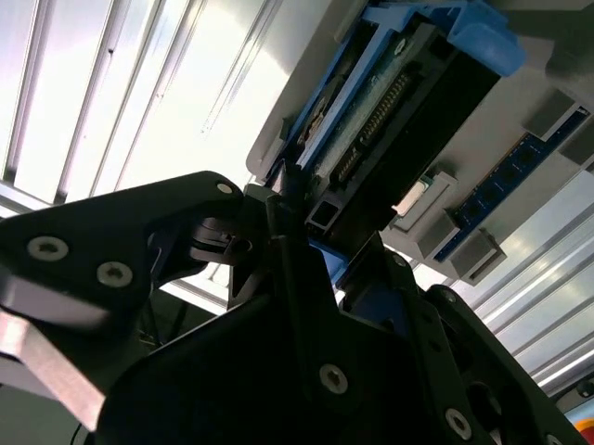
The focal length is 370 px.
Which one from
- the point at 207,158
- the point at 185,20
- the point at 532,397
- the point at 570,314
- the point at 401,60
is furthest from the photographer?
the point at 570,314

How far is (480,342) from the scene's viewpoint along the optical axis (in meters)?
0.10

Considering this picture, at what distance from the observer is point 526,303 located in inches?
13.21

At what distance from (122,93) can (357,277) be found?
219 mm

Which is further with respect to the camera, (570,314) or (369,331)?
(570,314)

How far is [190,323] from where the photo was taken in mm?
1395

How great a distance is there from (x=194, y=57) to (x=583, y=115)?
0.795ft

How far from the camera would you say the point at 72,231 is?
2.81 inches

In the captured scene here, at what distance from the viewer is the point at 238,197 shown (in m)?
0.11

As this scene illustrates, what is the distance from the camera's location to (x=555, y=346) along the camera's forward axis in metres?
0.36

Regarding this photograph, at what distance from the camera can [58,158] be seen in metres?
0.28

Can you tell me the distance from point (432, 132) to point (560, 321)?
0.34 meters

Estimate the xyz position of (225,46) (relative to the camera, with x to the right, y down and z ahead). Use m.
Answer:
(-0.045, -0.112, 0.235)

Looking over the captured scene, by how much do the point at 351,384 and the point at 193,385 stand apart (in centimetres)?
2.7

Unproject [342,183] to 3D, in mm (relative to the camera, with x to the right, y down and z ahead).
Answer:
(15, -12, 118)

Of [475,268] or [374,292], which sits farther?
[475,268]

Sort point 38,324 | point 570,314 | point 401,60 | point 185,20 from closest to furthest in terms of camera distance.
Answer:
1. point 38,324
2. point 401,60
3. point 185,20
4. point 570,314

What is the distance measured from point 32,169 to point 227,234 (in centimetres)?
26.3

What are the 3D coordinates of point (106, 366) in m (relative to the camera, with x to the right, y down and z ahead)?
(-0.032, 0.024, 0.061)

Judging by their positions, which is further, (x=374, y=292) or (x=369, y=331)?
(x=374, y=292)

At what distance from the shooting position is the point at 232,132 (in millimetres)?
265

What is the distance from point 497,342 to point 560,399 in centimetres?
39.1

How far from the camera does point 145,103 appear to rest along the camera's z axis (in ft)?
0.84
